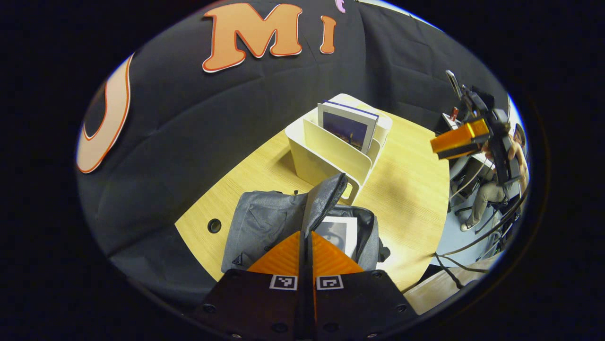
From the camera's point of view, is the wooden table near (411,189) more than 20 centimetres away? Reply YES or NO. YES
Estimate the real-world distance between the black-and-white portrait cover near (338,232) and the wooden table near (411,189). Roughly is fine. They're about 33 centimetres apart.
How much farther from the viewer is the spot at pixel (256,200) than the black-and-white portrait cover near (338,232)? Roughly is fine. It's 10 centimetres farther away.
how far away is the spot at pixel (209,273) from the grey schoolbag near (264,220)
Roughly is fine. Approximately 29 centimetres.
